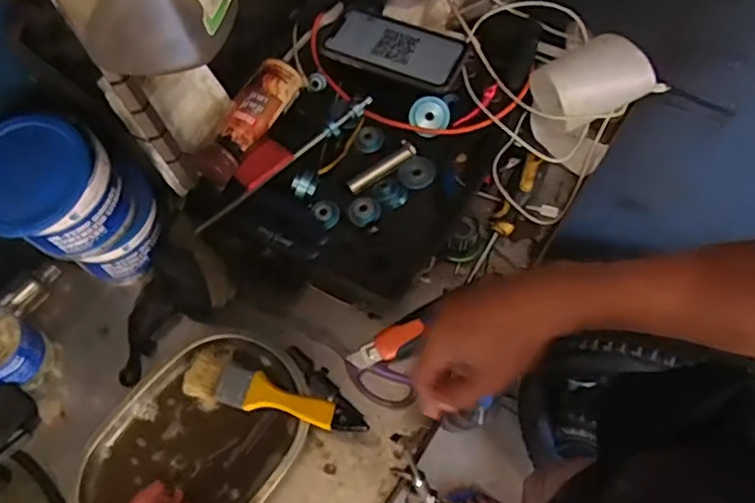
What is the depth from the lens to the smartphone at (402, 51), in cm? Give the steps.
Edge pixels: (335, 32), (458, 71)
Actual size across the line of sight ≈ 14.1 cm
Apparent size = √((458 - 335)² + (71 - 32)²) = 129 px
Focal length ≈ 630 px
Depth = focal length · actual size / apparent size = 630 · 14.1 / 129 = 68.9 cm
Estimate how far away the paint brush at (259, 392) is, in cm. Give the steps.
Edge pixels: (181, 382), (363, 416)
Actual size across the line of sight ≈ 16.4 cm
Apparent size = √((363 - 181)² + (416 - 382)²) = 185 px
Depth = focal length · actual size / apparent size = 630 · 16.4 / 185 = 55.8 cm
